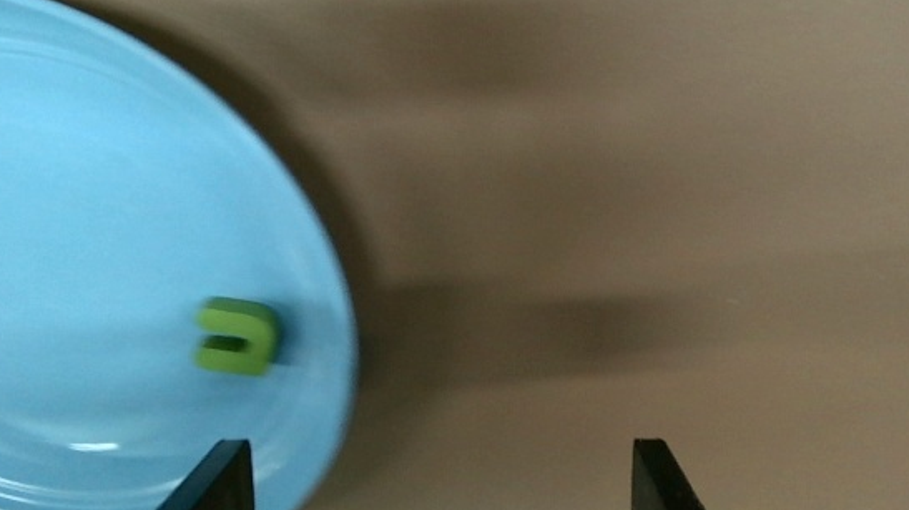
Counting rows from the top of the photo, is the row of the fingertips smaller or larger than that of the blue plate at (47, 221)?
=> The row number is larger for the fingertips.
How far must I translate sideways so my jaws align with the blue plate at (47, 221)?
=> Should be 4.8 inches left.
